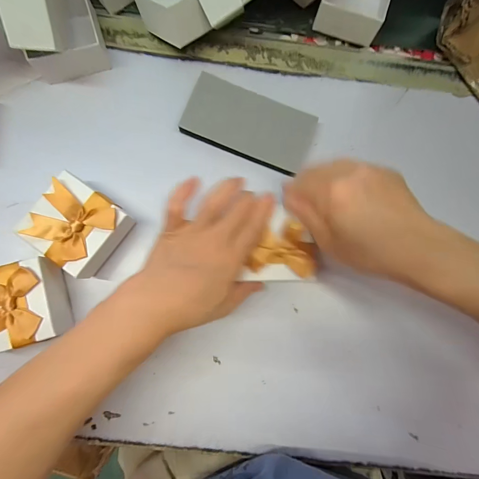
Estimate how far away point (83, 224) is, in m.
0.240
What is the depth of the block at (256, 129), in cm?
29.2
